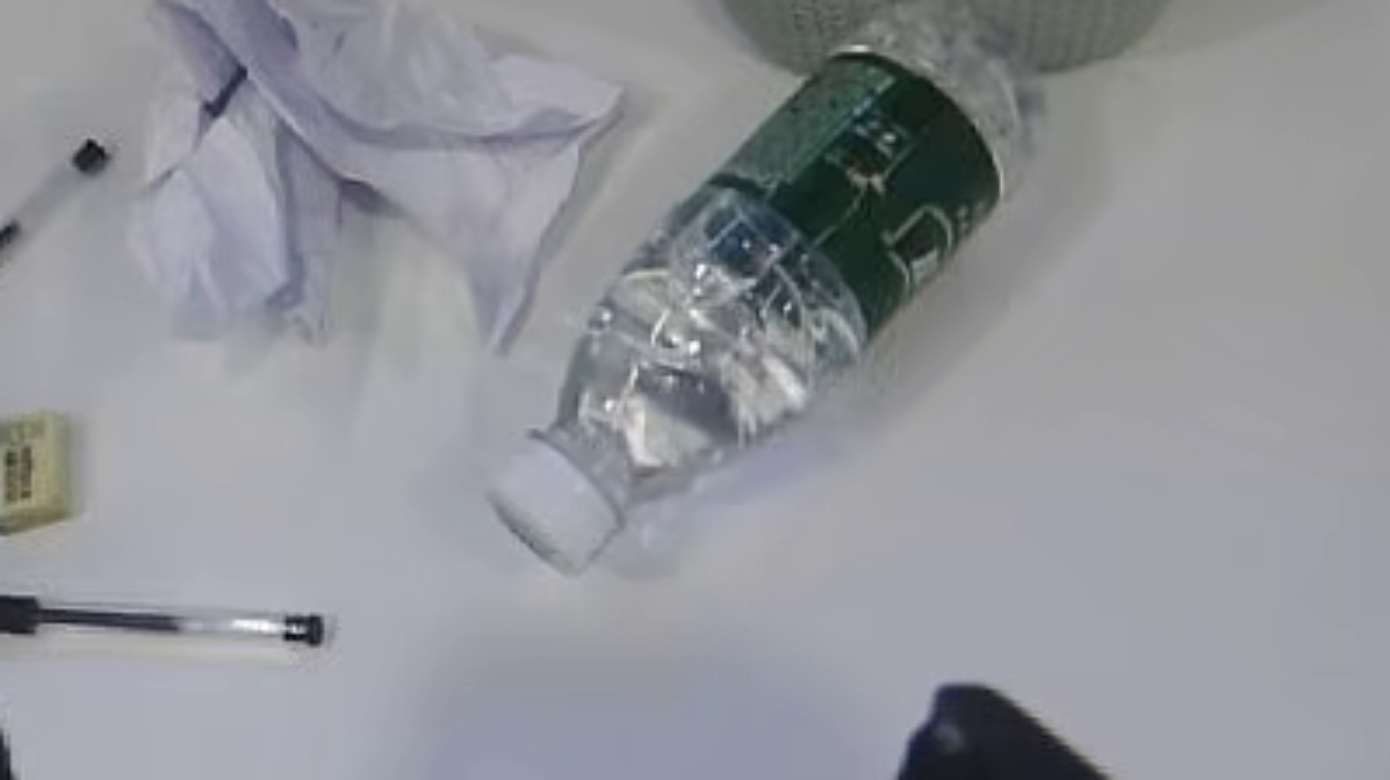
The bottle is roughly 5.8 centimetres across.
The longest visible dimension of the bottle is 17.5 centimetres.
